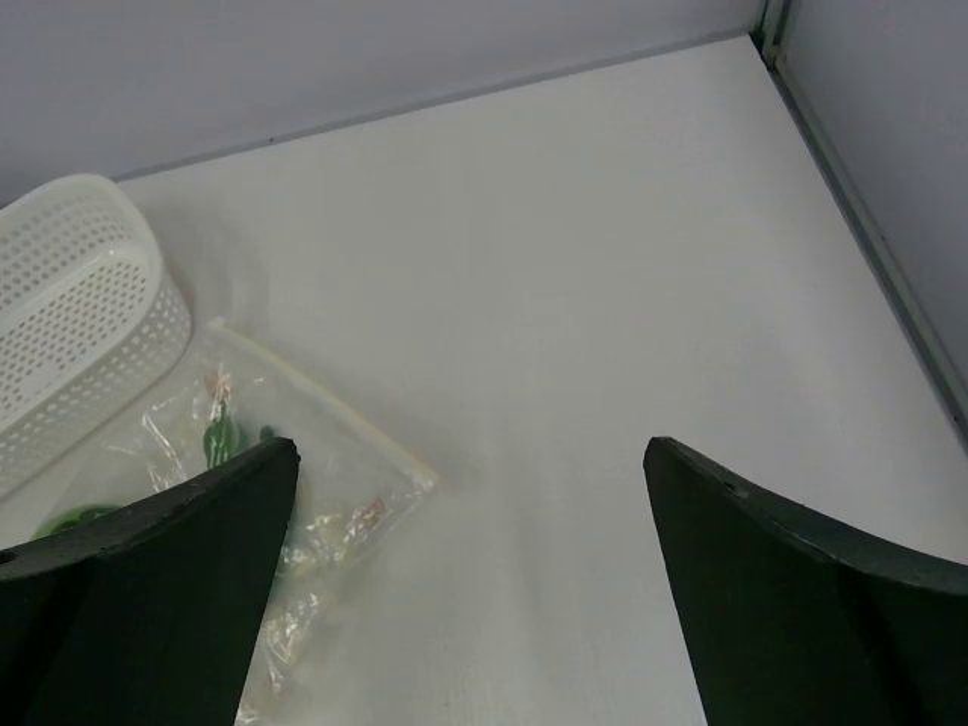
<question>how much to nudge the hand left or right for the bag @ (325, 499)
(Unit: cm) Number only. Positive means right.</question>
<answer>-11.8</answer>
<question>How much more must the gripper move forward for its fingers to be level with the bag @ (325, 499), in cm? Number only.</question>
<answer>13.7</answer>
